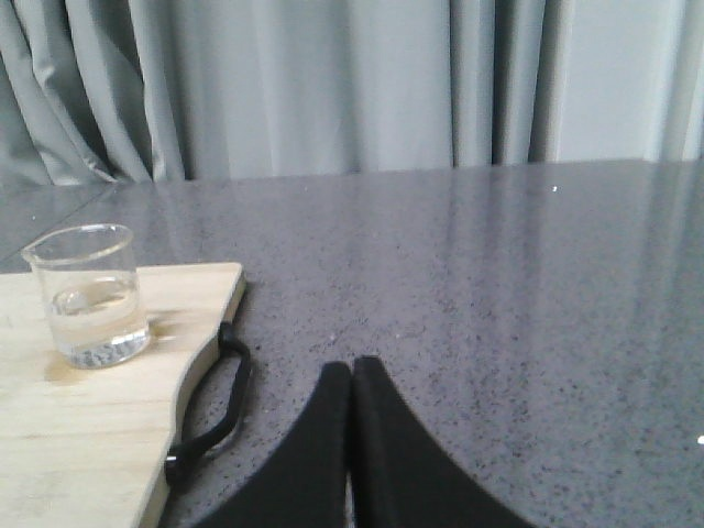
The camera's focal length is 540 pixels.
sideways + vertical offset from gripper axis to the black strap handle 6.8 centimeters left and 8.2 centimeters down, roughly.
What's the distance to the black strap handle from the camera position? Around 21.8 centimeters.
